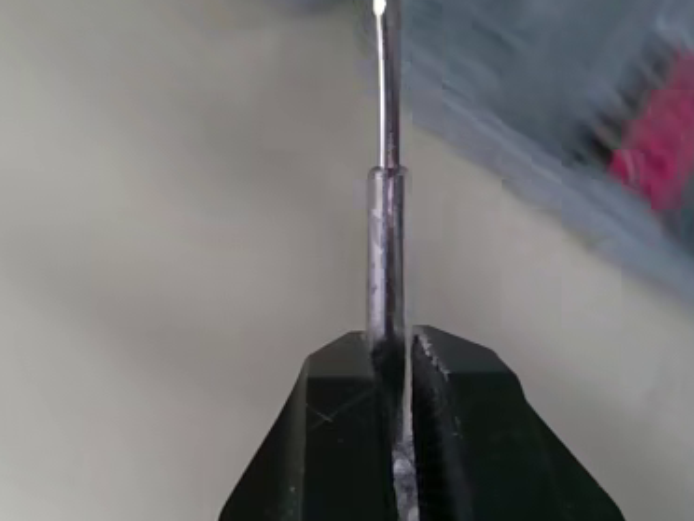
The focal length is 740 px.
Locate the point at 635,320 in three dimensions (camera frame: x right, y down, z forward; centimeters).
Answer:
(7.7, 1.6, 19.6)

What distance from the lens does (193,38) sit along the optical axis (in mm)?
182

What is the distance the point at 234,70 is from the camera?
18.3cm

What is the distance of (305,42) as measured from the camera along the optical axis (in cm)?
18.9

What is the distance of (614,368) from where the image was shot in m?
0.19

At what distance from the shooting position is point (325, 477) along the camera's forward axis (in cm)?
6.4

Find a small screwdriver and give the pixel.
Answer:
(383, 168)

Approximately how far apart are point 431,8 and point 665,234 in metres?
0.08

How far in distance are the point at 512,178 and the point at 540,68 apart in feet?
0.11

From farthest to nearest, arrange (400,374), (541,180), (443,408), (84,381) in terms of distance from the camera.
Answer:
(541,180)
(84,381)
(400,374)
(443,408)

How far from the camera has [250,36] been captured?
0.19 meters

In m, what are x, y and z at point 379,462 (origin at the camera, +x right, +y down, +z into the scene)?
(0.003, 0.018, 0.066)

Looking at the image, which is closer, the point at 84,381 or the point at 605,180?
the point at 84,381

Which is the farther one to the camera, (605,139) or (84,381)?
(605,139)

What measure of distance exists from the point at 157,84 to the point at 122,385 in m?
0.07

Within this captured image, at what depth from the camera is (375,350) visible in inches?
3.92

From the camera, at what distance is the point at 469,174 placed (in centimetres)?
19.3
